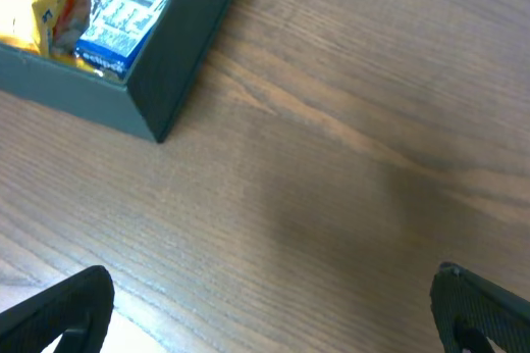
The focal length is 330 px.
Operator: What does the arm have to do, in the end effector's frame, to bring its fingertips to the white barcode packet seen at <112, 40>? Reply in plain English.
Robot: Measured from the fingertips in the tool frame, the white barcode packet seen at <112, 40> lies 9.2 cm left, 5.9 cm up and 13.3 cm forward.
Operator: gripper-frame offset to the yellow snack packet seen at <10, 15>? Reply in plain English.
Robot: Measured from the fingertips in the gripper frame, the yellow snack packet seen at <10, 15> lies 14.6 cm left, 7.2 cm up and 13.0 cm forward.
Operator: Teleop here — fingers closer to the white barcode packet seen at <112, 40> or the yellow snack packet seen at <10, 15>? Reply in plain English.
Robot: Of the white barcode packet seen at <112, 40> and the yellow snack packet seen at <10, 15>, the one closer to the gripper's fingertips is the white barcode packet.
